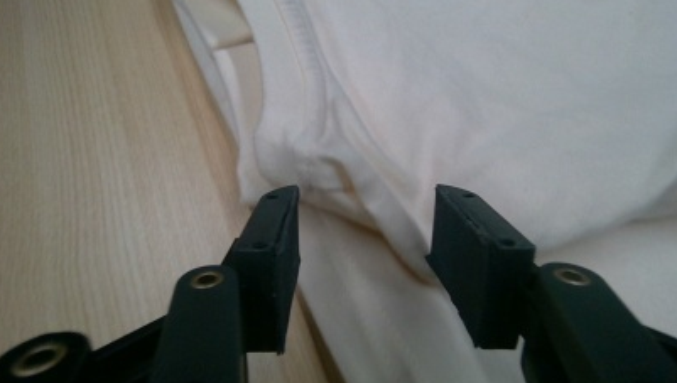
In this picture, how far from the camera is the spot at (355, 10) (inches)? Leave out the unit.
7.3

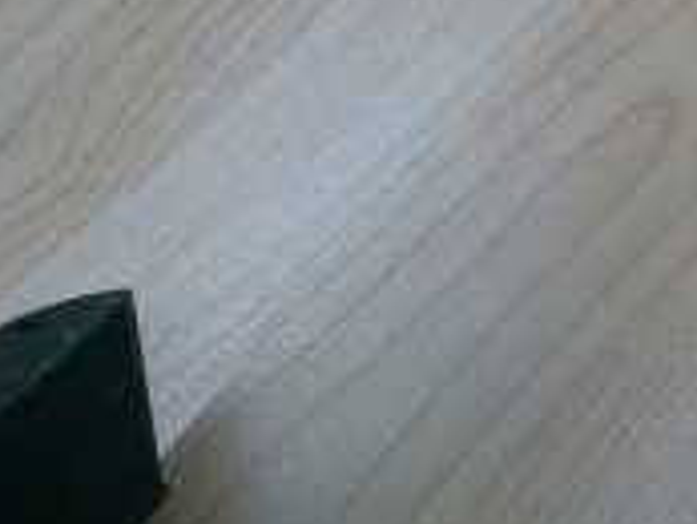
In this picture, how far from the camera is the spot at (400, 22) (inches)? Leave out the unit.
5.0

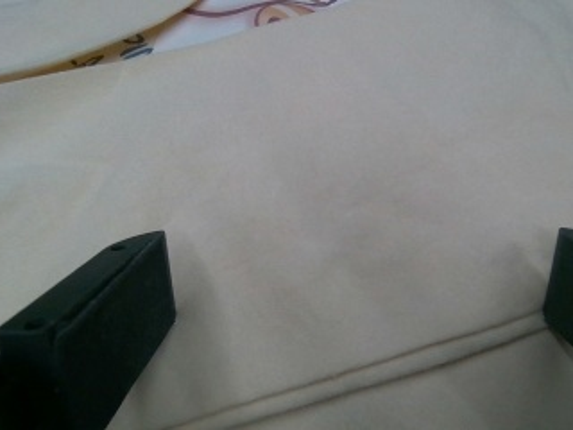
In this picture, how far from the camera is the spot at (351, 165) (inches)? Leave out the unit.
4.7

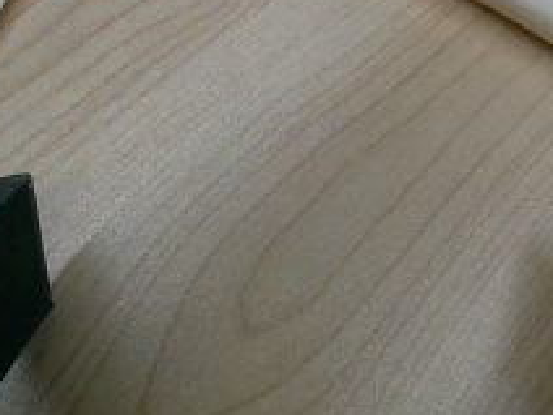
In this picture, how far from the camera is the spot at (61, 11) (inches)? Leave out the unit.
4.7

